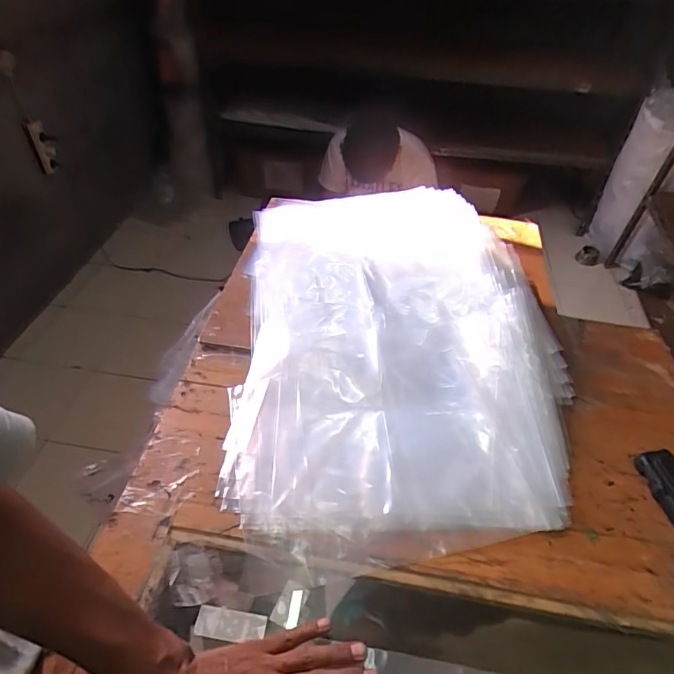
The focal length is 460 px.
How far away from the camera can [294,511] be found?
546mm

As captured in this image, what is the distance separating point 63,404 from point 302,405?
1197 mm

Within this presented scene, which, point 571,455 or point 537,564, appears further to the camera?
point 571,455

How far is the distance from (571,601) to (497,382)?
0.885ft

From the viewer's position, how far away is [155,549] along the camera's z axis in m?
0.512

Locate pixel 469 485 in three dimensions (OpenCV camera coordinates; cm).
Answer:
(16.4, 18.3, 57.1)

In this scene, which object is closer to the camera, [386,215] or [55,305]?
[386,215]

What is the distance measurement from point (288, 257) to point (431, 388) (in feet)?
1.176

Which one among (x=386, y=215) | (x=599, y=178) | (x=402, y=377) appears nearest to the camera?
(x=402, y=377)

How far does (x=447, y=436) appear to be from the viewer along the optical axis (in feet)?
2.008

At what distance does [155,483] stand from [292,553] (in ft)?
0.617

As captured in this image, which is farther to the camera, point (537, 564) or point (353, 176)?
point (353, 176)

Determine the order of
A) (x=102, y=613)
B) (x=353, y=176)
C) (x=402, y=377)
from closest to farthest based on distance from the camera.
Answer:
(x=102, y=613) < (x=402, y=377) < (x=353, y=176)

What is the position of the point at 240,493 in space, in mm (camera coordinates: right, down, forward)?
(-116, 189, 559)

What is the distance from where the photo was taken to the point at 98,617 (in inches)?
14.90

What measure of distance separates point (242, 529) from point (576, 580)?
0.375m

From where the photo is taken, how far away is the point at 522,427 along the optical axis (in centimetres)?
61.0

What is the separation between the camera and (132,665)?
380 millimetres

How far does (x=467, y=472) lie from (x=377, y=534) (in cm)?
13.9

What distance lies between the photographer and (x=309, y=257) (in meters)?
0.835

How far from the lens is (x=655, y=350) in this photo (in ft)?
2.464

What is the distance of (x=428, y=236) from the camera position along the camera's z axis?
1.093m

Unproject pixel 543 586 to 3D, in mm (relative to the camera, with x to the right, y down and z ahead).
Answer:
(224, 271, 503)
